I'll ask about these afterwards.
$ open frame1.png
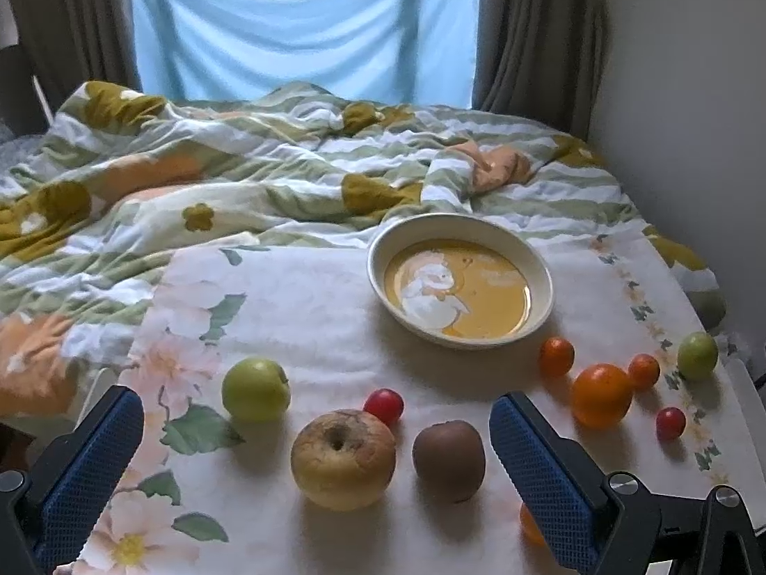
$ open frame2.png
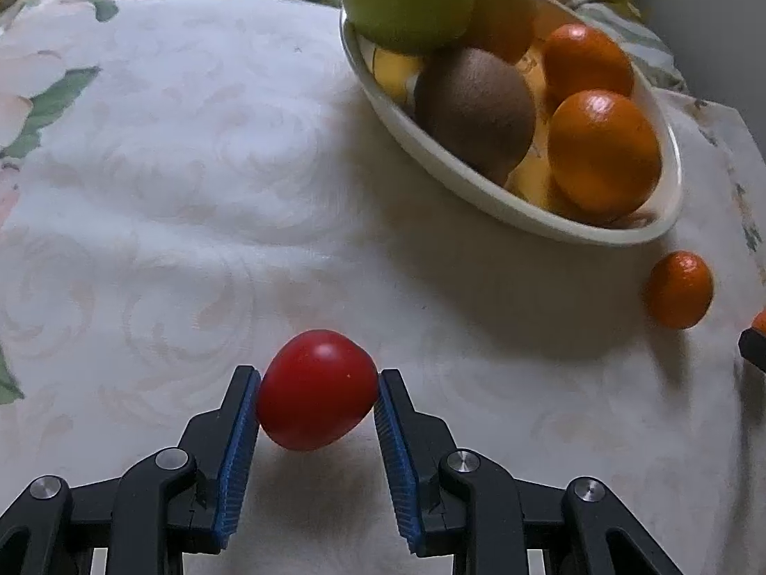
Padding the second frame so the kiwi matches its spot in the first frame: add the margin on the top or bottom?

Top.

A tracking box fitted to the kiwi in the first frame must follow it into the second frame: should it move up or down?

Up.

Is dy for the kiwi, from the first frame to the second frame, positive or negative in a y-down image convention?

Negative.

